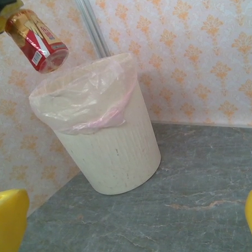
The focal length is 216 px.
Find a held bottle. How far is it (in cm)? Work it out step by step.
Pixel: (36, 39)
Edge pixels: (23, 52), (48, 28)
Span in pixels = √((48 − 23)² + (52 − 28)²) = 35 px
Physical span ≈ 5.8 cm
Distance from the camera = focal length × physical span ÷ span in pixels = 216 × 5.8 ÷ 35 = 35.8 cm
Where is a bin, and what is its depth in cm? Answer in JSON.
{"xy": [110, 151], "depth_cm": 48.2}
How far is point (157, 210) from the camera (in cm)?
45.7
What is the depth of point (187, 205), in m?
0.441
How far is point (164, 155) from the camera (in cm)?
62.4
